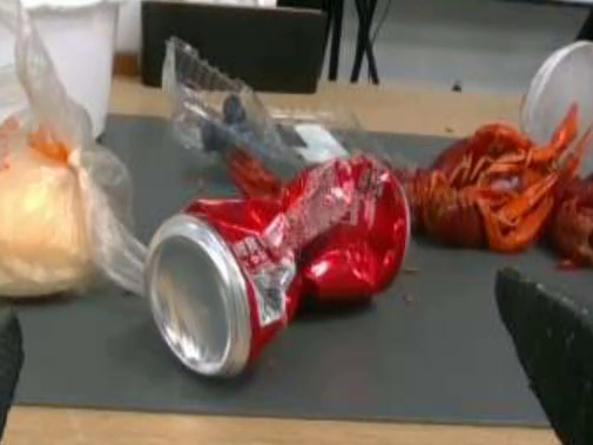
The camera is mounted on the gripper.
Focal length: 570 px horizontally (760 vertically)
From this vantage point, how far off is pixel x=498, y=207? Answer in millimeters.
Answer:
It's about 419 millimeters away.
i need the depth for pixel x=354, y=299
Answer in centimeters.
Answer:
Its depth is about 31.4 centimeters.
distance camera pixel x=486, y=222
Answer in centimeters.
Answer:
Pixel x=486, y=222 sits about 38.7 centimeters away.
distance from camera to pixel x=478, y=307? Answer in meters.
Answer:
Maybe 0.330 meters.
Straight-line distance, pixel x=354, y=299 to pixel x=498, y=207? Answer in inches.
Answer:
I'd say 6.1 inches.
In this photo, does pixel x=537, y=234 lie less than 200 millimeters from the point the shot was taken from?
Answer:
No.
